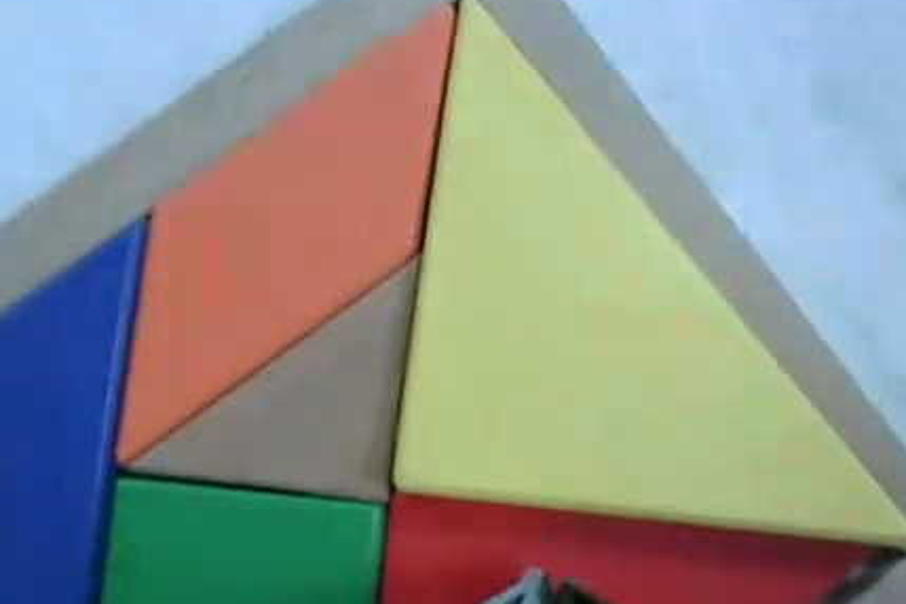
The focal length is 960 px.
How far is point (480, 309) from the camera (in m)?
0.127
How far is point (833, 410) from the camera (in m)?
0.130
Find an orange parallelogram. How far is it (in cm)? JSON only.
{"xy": [281, 231], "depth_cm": 12.6}
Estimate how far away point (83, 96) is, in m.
0.128
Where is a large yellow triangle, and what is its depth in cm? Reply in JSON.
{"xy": [588, 338], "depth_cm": 12.9}
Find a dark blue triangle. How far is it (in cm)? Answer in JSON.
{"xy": [28, 442], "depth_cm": 12.5}
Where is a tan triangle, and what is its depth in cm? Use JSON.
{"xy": [294, 414], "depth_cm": 12.7}
